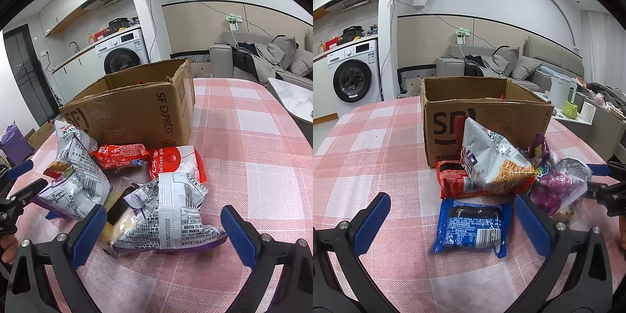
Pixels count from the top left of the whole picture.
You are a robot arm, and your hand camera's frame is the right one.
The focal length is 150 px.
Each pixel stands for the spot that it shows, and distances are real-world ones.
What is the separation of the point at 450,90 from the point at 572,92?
1.290 m

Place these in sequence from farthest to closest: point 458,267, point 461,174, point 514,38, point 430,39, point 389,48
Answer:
1. point 514,38
2. point 430,39
3. point 389,48
4. point 461,174
5. point 458,267

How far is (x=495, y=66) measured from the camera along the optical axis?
185.8 centimetres

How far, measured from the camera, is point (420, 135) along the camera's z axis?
0.379 m

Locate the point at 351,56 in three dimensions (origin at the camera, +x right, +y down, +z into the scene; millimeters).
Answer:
(-1554, -1389, 1178)

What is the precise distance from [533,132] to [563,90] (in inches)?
44.04

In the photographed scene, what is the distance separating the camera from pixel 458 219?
0.591 ft

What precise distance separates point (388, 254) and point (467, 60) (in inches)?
90.76

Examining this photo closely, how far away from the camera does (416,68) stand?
2197mm

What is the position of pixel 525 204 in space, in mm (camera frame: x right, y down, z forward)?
(40, 33, 96)

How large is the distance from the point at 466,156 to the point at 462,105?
0.260ft

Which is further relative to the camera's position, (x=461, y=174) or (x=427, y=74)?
(x=427, y=74)

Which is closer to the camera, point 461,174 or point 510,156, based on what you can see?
point 510,156

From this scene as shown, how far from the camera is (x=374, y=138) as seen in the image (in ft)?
1.155

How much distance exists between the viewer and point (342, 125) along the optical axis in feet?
1.319

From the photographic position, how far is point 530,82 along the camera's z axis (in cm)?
206.4

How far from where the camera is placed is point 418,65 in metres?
2.214
